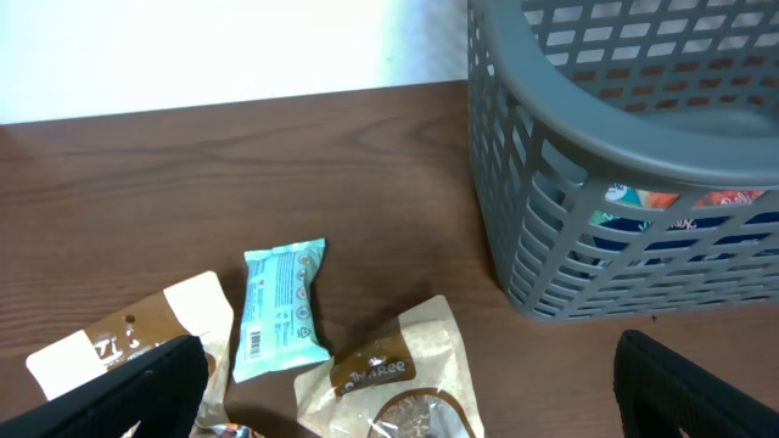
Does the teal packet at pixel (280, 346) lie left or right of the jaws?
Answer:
left
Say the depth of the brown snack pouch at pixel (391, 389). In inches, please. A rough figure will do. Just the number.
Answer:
12
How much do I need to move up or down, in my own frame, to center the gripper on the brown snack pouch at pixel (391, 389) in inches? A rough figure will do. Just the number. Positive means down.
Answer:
7
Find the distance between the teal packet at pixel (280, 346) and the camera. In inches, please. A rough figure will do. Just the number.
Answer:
14
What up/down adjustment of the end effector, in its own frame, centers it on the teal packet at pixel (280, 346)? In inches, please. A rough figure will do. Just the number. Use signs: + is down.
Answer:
7
